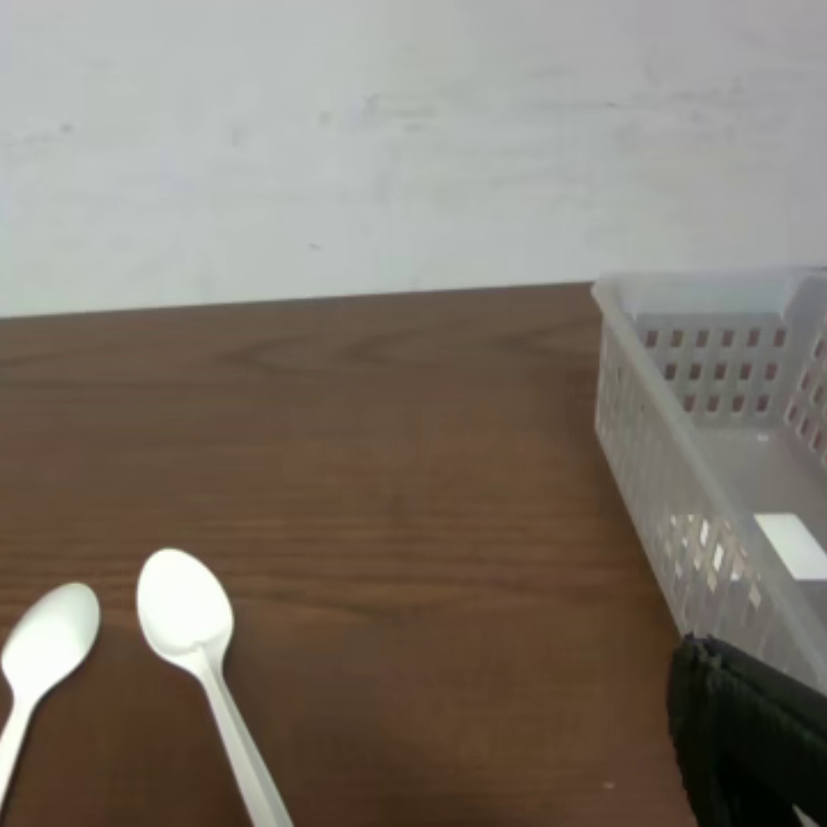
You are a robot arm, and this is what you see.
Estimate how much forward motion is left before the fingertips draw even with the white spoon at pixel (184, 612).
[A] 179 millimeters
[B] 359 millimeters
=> A
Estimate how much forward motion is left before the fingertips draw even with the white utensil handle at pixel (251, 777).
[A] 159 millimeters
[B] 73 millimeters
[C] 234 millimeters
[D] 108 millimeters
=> D
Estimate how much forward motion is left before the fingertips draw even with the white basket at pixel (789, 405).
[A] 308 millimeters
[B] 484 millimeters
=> A
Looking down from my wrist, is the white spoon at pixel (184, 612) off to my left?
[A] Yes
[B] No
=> A
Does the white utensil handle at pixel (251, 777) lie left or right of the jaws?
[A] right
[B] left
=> B
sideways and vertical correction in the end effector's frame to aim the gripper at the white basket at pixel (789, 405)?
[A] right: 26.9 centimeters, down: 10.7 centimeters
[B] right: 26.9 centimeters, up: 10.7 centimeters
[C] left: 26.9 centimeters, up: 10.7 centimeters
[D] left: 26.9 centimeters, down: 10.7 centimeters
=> A
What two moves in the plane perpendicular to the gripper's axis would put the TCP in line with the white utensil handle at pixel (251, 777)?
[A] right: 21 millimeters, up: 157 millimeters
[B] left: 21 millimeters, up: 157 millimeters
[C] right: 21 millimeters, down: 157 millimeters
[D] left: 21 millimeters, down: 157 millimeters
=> D
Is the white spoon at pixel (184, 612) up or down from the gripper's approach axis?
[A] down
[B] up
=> A
